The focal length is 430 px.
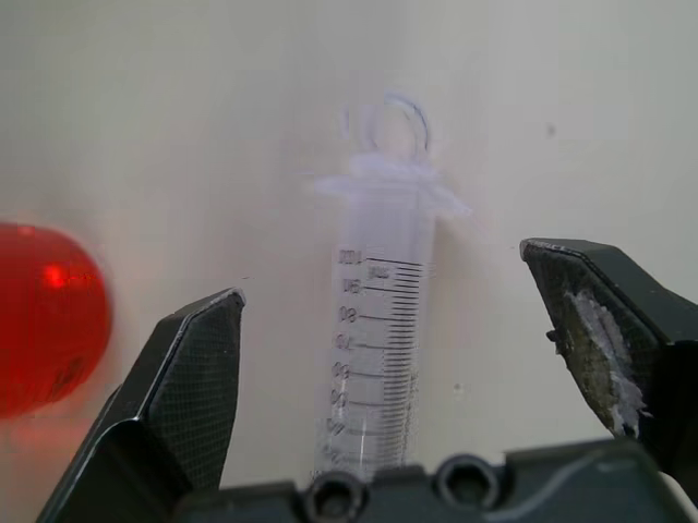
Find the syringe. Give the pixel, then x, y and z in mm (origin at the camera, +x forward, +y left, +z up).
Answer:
(382, 328), at (127, -12, -20)

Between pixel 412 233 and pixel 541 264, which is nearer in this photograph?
pixel 541 264

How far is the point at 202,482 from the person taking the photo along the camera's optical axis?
0.223 feet

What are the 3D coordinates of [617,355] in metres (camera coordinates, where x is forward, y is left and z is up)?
(0.067, -0.043, -0.015)

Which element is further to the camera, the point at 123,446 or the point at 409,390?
the point at 409,390

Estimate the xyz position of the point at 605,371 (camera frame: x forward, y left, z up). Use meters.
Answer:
(0.070, -0.044, -0.018)

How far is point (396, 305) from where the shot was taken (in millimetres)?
126

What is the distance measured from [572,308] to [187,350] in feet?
0.230

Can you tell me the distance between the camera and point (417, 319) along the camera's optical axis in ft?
0.418

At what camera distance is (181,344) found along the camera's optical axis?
72 millimetres

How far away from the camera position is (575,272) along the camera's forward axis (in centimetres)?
7.7

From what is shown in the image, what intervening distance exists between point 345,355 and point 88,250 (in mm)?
113

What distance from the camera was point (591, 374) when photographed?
0.244 ft

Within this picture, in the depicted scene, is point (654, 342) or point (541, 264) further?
point (541, 264)

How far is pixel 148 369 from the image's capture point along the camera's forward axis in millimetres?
67

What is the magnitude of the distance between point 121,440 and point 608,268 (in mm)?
80

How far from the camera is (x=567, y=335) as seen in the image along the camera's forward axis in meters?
0.083
